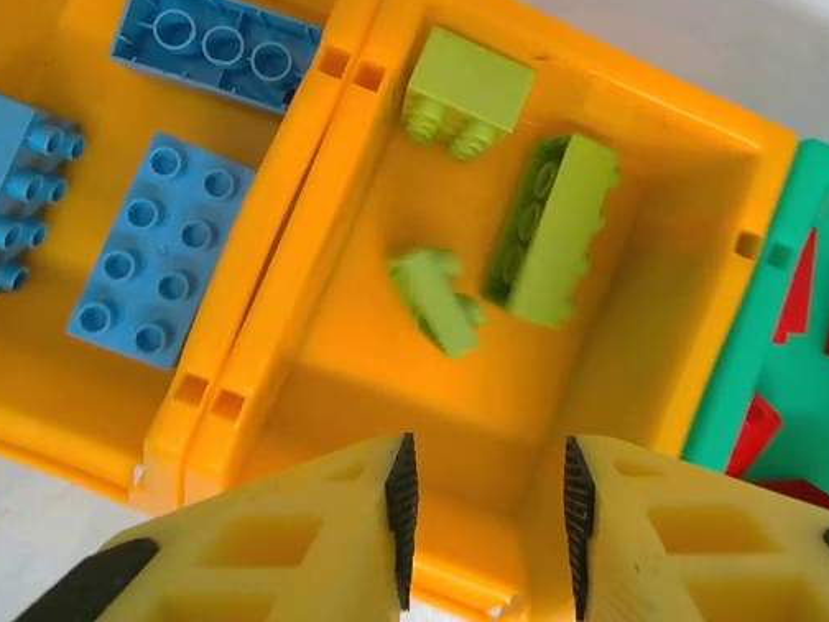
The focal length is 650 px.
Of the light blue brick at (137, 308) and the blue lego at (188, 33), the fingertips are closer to the light blue brick.
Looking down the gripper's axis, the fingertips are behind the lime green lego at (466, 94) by 10.7 cm.
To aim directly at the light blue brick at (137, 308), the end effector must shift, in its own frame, down.
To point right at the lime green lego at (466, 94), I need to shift 0.6 cm to the left and 2.7 cm up.
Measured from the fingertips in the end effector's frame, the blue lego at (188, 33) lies 9.8 cm to the left, 3.8 cm up and 14.8 cm forward.
